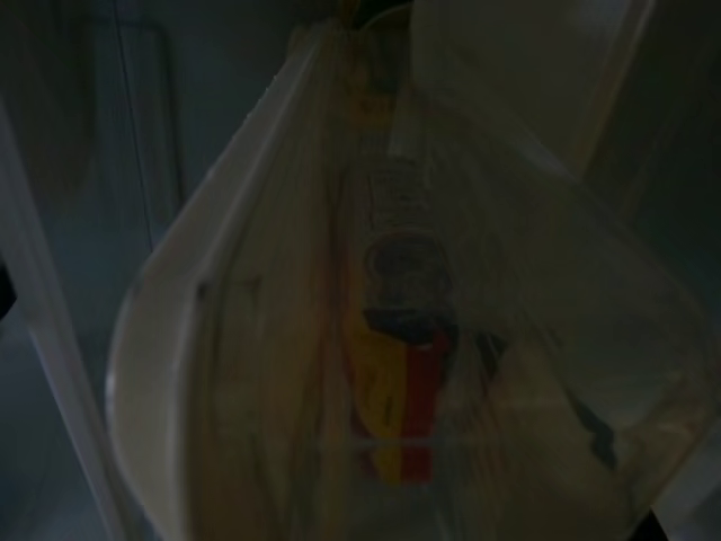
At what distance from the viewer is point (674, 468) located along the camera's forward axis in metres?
0.09

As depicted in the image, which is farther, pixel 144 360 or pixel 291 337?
pixel 291 337

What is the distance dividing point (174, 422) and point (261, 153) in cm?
4.4

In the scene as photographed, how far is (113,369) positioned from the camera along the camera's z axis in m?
0.05

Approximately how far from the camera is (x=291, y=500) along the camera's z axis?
71 millimetres

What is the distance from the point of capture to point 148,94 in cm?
36.7

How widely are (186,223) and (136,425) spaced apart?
0.086 feet

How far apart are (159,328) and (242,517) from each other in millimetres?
26

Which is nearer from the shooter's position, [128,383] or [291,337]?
[128,383]

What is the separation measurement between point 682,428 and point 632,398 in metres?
0.01

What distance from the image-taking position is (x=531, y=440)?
0.09 m

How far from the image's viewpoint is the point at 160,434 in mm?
42

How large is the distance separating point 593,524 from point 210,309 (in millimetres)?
88

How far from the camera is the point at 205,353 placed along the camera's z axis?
47 millimetres

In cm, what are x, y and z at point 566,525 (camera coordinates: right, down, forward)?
(4.1, 5.2, 8.9)

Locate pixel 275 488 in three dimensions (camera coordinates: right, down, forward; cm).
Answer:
(-1.2, 3.2, 6.5)

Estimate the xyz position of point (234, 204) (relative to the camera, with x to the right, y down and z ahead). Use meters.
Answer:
(-0.016, -0.008, 0.060)

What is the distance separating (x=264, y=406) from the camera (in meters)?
0.06

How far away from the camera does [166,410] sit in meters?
0.04

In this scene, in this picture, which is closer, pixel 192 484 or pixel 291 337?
pixel 192 484

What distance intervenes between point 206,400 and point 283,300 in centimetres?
2.8
